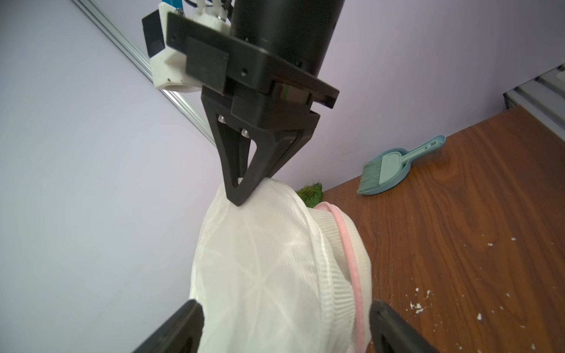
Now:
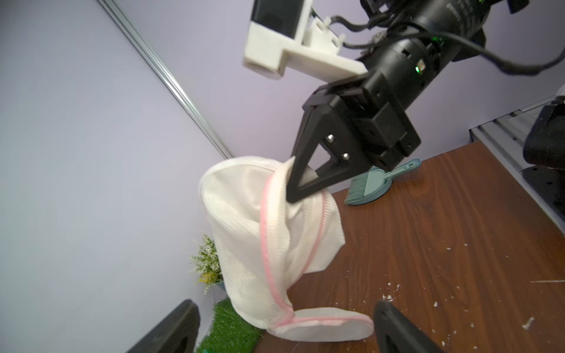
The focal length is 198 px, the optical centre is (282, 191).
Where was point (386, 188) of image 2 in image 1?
[405, 173]
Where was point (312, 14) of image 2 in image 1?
moved
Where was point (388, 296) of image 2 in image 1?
[417, 304]
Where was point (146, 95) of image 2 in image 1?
[131, 97]
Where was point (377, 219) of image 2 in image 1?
[396, 211]
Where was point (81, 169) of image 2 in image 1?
[67, 187]
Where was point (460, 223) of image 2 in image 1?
[502, 211]
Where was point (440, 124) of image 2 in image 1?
[466, 92]
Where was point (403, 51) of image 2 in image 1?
moved
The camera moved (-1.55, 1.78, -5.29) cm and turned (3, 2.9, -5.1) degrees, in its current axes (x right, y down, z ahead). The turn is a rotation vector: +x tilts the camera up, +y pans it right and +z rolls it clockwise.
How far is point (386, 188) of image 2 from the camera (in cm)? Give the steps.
Match in image 1: (405, 173)
Lens distortion: small
Corrected for the turn = (405, 173) rotated by (-3, -2.9, 5.1) degrees = (392, 194)
Shift in x = 392 - 386 = 6 px, too small to triangulate
Depth by eye ≈ 52.9 cm
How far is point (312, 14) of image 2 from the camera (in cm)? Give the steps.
Match in image 1: it moved, so can't triangulate
Depth by eye ≈ 14.3 cm
